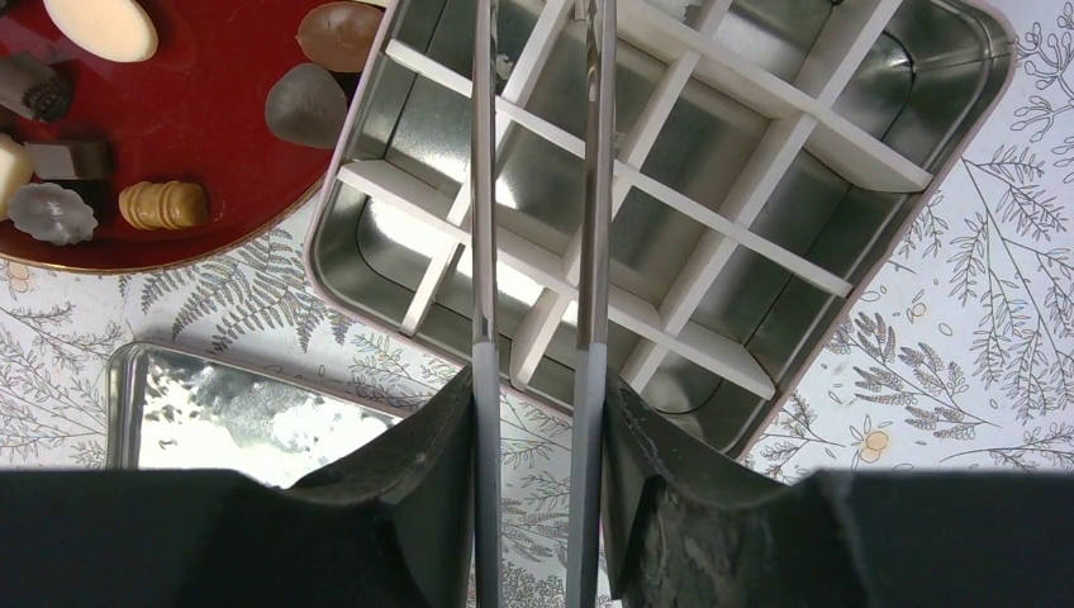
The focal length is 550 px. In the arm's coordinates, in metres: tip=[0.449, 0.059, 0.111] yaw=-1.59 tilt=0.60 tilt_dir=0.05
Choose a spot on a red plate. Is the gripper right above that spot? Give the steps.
Red plate: at (172, 107)
Where the gripper would land: (547, 317)
Gap right in the image ~ -0.162 m
Gap up in the image ~ 0.079 m
Image right, in the arm's axes = (cos(yaw), sin(yaw)) = (cos(-1.59), sin(-1.59)) = (-0.019, -1.000)
Image up, in the arm's axes = (-sin(yaw), cos(yaw)) = (1.000, -0.019)
Move = gap right * image right + gap up * image up = -0.162 * (-0.019, -1.000) + 0.079 * (1.000, -0.019) = (0.082, 0.160) m
New position = tip + move = (0.449, 0.059) + (0.082, 0.160) = (0.531, 0.219) m
Length of the move = sqrt(0.082**2 + 0.160**2) = 0.180 m
Lined up (within 0.02 m)? 0.180 >= 0.02, so no
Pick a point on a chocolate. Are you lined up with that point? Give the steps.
Chocolate: at (65, 158)
Where the gripper would land: (547, 317)
Gap right in the image ~ -0.197 m
Gap up in the image ~ 0.058 m
Image right, in the arm's axes = (cos(yaw), sin(yaw)) = (cos(-1.59), sin(-1.59)) = (-0.019, -1.000)
Image up, in the arm's axes = (-sin(yaw), cos(yaw)) = (1.000, -0.019)
Move = gap right * image right + gap up * image up = -0.197 * (-0.019, -1.000) + 0.058 * (1.000, -0.019) = (0.062, 0.196) m
New position = tip + move = (0.449, 0.059) + (0.062, 0.196) = (0.511, 0.255) m
Length of the move = sqrt(0.062**2 + 0.196**2) = 0.206 m
Lined up (within 0.02 m)? 0.206 >= 0.02, so no
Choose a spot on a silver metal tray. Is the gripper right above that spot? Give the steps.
Silver metal tray: at (803, 104)
Where the gripper would land: (547, 317)
Gap right in the image ~ 0.083 m
Gap up in the image ~ 0.074 m
Image right, in the arm's axes = (cos(yaw), sin(yaw)) = (cos(-1.59), sin(-1.59)) = (-0.019, -1.000)
Image up, in the arm's axes = (-sin(yaw), cos(yaw)) = (1.000, -0.019)
Move = gap right * image right + gap up * image up = 0.083 * (-0.019, -1.000) + 0.074 * (1.000, -0.019) = (0.072, -0.084) m
New position = tip + move = (0.449, 0.059) + (0.072, -0.084) = (0.521, -0.025) m
Length of the move = sqrt(0.072**2 + (-0.084)**2) = 0.111 m
Lined up (within 0.02 m)? 0.111 >= 0.02, so no
